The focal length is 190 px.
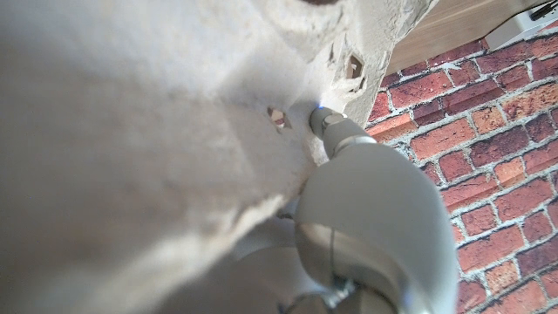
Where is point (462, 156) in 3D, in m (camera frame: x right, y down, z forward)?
(0.473, -0.018, 0.510)

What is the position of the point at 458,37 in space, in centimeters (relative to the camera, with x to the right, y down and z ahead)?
(42.6, -28.4, 47.1)

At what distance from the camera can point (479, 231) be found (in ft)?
1.60

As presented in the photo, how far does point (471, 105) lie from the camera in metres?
0.54

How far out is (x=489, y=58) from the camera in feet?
1.86

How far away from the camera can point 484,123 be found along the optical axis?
533 millimetres

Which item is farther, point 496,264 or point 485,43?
point 485,43

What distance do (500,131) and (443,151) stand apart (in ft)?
0.62

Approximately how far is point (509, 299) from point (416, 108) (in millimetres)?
488

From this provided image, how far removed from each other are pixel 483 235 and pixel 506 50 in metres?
0.51

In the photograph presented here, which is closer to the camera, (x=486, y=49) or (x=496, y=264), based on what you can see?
(x=496, y=264)

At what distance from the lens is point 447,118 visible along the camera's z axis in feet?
1.72

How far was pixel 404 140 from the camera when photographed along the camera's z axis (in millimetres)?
502

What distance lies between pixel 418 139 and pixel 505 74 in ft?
1.14

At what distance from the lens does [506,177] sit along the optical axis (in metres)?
0.51

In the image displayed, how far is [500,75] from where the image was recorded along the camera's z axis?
561mm

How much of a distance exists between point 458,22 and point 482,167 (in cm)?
34.4

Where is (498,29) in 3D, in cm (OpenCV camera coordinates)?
(59.1, -34.1, 53.2)

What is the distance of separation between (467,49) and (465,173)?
34.3 cm

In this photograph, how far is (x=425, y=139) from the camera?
0.51 metres
